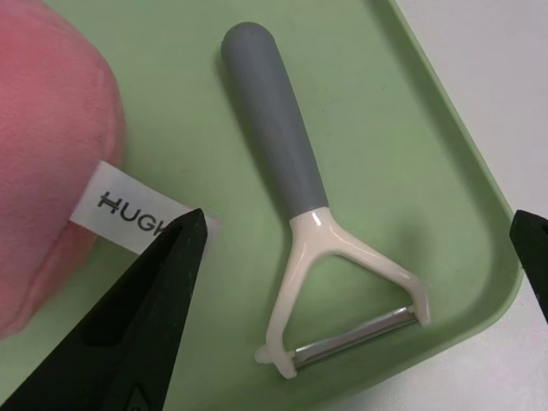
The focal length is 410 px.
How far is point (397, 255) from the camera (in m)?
0.175
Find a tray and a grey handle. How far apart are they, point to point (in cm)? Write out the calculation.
Tray: at (415, 199), depth ≈ 17.9 cm
Grey handle: at (250, 53), depth ≈ 16.6 cm
Gap in the image plane ≈ 9.0 cm
Depth gap = 17.9 - 16.6 = 1.3 cm
Total distance = √(gap in the image plane² + depth gap²) = √(9.0² + 1.3²) = 9.1 cm
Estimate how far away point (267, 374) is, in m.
0.166
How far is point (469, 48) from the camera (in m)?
0.194
